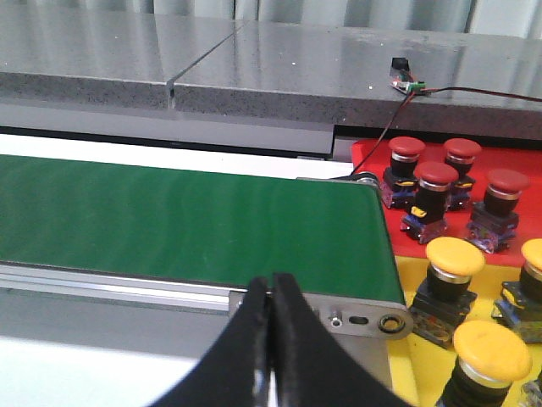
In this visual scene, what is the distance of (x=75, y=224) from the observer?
31.6 cm

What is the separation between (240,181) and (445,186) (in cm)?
19.3

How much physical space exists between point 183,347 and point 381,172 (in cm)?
35.4

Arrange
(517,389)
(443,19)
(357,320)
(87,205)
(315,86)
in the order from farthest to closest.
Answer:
(443,19)
(315,86)
(87,205)
(517,389)
(357,320)

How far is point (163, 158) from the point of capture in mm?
577

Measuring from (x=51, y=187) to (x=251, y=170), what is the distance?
0.837ft

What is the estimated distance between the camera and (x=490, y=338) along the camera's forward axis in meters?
0.23

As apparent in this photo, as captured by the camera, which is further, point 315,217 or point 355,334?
point 315,217

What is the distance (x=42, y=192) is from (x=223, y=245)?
6.79 inches

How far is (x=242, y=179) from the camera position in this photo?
1.270 ft

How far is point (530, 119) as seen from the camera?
1.697 ft

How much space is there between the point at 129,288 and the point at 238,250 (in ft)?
0.25

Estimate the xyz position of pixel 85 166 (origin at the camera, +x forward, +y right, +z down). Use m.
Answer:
(0.398, -0.173, -0.026)

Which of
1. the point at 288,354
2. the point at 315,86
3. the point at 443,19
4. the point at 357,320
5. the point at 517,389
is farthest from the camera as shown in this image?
the point at 443,19

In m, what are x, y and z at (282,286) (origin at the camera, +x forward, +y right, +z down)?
(0.104, 0.004, 0.023)

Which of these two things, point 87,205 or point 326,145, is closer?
point 87,205

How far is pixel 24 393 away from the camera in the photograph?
0.27 m

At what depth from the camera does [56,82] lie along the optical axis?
57.0 centimetres

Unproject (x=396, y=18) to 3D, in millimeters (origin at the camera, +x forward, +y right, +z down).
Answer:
(1107, 338, -461)

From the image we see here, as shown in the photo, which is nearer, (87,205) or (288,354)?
(288,354)

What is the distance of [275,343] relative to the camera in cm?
9.1

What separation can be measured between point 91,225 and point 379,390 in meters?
0.29

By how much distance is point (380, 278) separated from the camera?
27.6 cm
